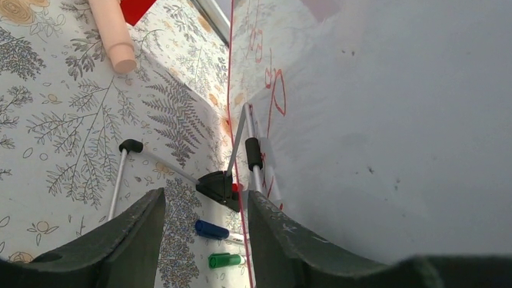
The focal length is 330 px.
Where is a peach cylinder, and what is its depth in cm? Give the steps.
Position in the image: (113, 37)
Edges: (96, 22), (122, 14)
Size in pixels = sqrt((122 - 96)**2 + (22 - 14)**2) = 27 px
Physical size ~ 3.1 cm
Depth = focal length * physical size / size in pixels = 330 * 3.1 / 27 = 37.9 cm
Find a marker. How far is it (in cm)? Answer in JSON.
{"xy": [211, 231], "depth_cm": 33.3}
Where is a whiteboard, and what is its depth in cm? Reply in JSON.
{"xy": [367, 107], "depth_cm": 10.7}
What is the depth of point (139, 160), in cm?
32.1
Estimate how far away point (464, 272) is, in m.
0.032
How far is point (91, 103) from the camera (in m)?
0.311
